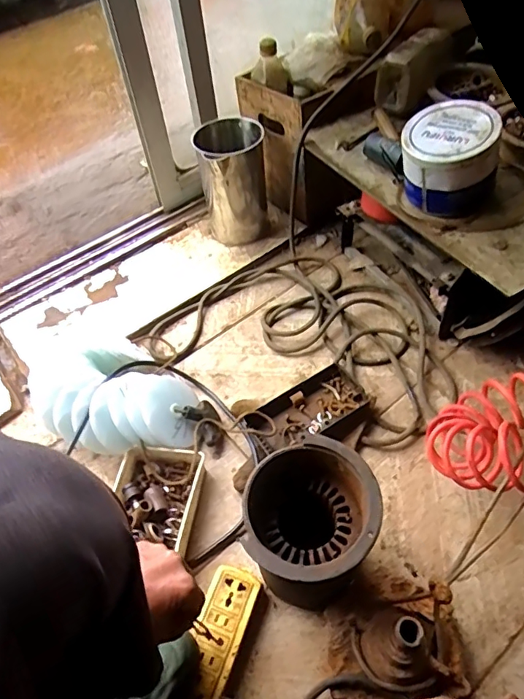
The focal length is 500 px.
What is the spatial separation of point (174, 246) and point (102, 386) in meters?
0.421

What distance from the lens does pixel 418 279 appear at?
921 mm

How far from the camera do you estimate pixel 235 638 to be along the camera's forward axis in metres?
0.572

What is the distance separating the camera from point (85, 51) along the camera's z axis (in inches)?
59.69

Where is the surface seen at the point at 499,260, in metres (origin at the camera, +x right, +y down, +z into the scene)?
(0.312, -0.117, 0.652)

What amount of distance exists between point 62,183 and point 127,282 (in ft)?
1.078

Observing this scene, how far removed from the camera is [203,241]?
1.055 metres

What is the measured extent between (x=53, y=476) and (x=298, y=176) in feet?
2.660

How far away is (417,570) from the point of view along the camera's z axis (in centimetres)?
63.3

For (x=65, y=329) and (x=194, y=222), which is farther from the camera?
(x=194, y=222)

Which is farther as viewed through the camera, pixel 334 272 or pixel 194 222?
pixel 194 222

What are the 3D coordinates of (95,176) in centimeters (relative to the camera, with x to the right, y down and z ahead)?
(-38.3, -40.0, 114.5)

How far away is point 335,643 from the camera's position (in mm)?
562

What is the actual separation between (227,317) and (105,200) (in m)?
0.457

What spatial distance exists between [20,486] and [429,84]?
947mm

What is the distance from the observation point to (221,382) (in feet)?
2.724

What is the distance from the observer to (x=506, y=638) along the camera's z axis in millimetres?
580

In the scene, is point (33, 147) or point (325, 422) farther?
point (33, 147)

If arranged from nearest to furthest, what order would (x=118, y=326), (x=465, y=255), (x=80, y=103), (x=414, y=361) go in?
(x=465, y=255), (x=414, y=361), (x=118, y=326), (x=80, y=103)

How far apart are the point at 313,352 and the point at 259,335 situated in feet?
0.343

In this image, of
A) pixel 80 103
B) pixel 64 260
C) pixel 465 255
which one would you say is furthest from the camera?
pixel 80 103

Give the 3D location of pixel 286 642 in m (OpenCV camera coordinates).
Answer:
(0.029, 0.349, 0.591)

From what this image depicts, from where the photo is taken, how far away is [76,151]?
1.177 m
